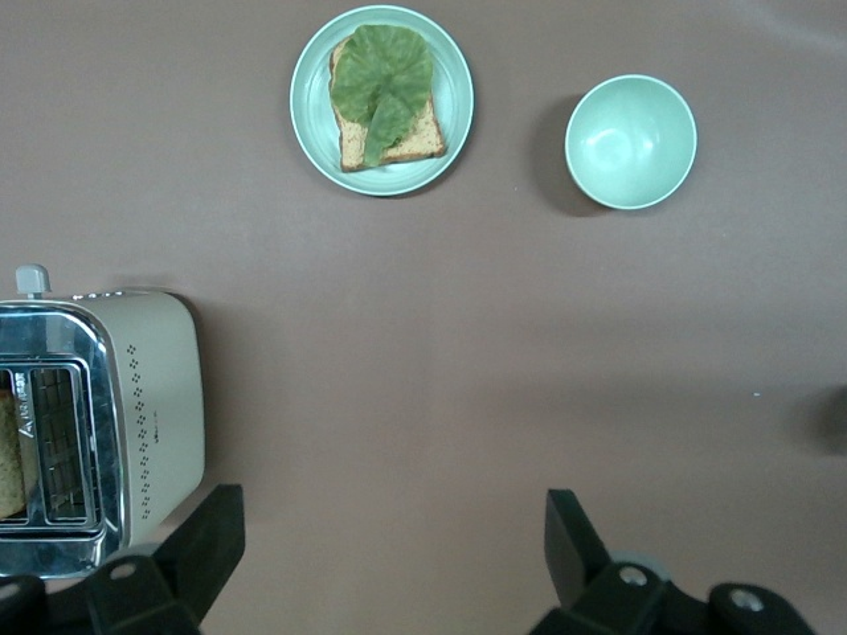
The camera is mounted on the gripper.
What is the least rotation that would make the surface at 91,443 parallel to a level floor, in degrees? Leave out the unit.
8
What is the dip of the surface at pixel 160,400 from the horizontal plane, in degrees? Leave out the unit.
90
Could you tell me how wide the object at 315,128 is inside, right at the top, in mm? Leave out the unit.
189
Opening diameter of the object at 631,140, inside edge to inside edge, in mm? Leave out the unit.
123
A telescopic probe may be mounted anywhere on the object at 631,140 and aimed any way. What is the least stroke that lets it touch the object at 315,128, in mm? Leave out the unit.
99
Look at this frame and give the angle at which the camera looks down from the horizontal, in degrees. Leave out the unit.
84
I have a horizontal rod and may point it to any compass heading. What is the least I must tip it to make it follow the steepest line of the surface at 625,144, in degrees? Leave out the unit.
6
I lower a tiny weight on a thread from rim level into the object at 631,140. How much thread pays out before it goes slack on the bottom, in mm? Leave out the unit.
43
